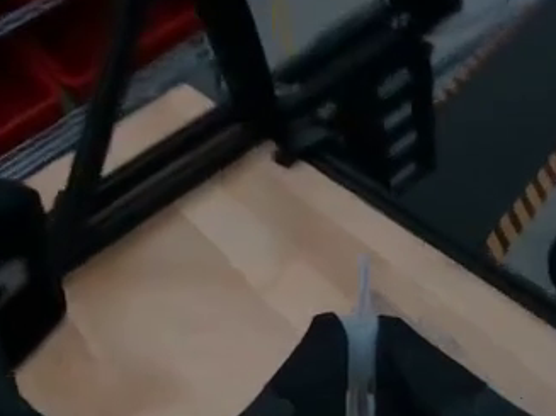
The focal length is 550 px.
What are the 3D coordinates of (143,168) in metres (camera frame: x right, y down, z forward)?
(-0.131, -0.037, 0.553)

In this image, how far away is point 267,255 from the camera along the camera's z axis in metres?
0.452

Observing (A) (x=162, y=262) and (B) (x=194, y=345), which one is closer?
(B) (x=194, y=345)

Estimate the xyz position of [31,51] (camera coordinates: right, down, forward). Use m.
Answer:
(-0.716, -0.452, 1.672)

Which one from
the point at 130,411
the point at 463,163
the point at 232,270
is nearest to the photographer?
the point at 130,411

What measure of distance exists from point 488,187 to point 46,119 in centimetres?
128.8

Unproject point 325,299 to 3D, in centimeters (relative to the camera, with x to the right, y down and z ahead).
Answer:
(3.6, 6.8, 40.4)

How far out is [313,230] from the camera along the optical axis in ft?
1.505

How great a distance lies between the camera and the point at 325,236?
450 millimetres

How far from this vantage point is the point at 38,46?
66.50 inches

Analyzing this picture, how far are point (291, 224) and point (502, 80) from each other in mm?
1525

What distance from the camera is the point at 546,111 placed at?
5.245ft

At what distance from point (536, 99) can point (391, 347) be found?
1.775m

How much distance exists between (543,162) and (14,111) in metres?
1.532

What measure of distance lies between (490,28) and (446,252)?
6.067ft

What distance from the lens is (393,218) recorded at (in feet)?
1.458

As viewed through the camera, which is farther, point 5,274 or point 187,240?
point 187,240

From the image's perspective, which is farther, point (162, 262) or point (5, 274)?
point (162, 262)

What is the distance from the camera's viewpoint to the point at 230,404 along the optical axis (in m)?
0.363

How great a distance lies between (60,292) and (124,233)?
327 mm

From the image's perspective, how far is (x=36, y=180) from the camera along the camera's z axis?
62.2cm

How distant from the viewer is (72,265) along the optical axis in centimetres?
50.6

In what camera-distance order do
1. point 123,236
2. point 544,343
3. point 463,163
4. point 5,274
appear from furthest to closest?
point 463,163 → point 123,236 → point 544,343 → point 5,274
